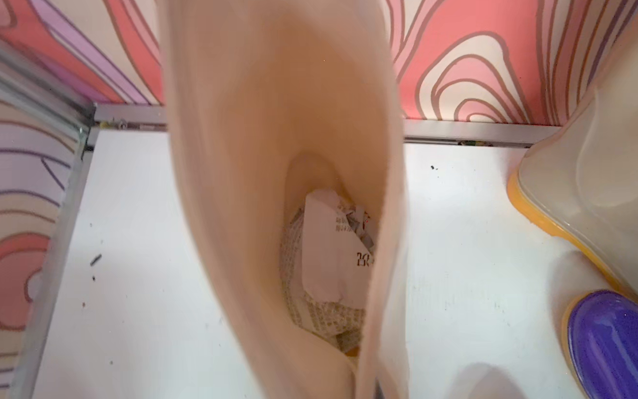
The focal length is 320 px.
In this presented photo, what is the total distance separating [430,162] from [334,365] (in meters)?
0.285

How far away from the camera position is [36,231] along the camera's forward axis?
1.336 feet

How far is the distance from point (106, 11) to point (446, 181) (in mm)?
333

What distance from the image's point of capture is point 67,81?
392mm

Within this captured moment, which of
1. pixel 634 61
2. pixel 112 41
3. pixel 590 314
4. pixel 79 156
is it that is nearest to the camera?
pixel 634 61

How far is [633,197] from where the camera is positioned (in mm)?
197

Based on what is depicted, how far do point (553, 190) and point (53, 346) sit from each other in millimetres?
484

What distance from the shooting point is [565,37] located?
0.813 feet

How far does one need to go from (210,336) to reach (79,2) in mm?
286

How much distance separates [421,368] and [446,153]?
0.671 ft

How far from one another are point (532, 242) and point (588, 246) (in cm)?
4.5

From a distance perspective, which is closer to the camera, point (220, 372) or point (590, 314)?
point (590, 314)

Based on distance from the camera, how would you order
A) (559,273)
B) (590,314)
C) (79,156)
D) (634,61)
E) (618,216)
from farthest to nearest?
(79,156), (559,273), (590,314), (618,216), (634,61)

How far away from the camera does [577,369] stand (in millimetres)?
252

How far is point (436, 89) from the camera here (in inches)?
12.68

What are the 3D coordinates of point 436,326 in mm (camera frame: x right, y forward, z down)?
(113, 295, 113)

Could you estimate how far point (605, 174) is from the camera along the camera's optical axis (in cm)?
20.5

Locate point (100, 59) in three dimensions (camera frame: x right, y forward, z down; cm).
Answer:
(-21.1, 34.7, -12.8)

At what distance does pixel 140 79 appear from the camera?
369 millimetres

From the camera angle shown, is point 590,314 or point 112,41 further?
point 112,41

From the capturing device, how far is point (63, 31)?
31.7 cm

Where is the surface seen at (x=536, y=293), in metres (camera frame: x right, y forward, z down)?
(0.211, 0.289, 0.085)

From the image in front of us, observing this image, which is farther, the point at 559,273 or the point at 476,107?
the point at 476,107
